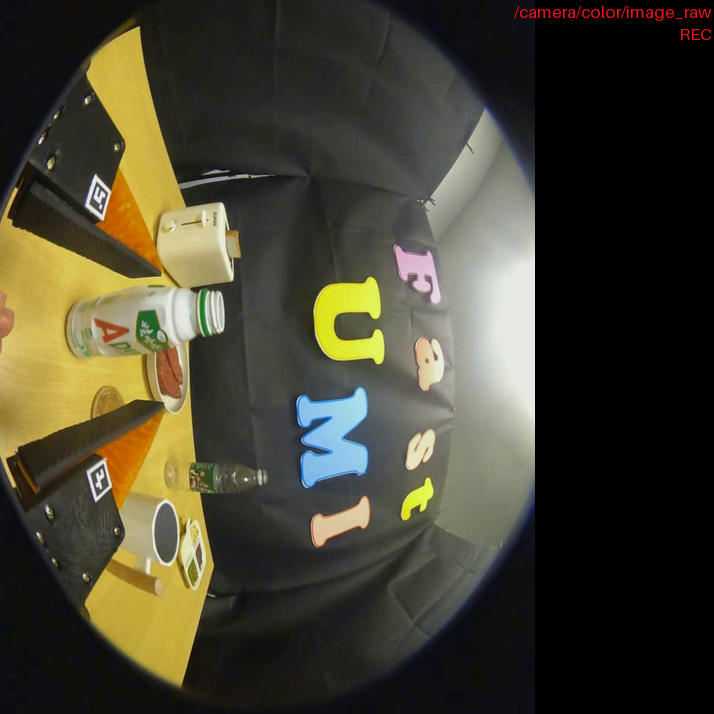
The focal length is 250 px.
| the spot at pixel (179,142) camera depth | 23.6 inches |
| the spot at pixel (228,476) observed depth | 16.3 inches |
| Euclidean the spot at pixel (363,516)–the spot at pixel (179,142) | 66.6 inches |
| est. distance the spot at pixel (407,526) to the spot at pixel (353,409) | 32.4 inches |
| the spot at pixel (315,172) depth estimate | 32.3 inches |
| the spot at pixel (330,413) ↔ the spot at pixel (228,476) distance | 21.0 inches |
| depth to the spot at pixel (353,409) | 33.0 inches |
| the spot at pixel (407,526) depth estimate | 33.0 inches |
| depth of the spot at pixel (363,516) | 32.5 inches |
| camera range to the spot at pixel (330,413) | 32.7 inches |
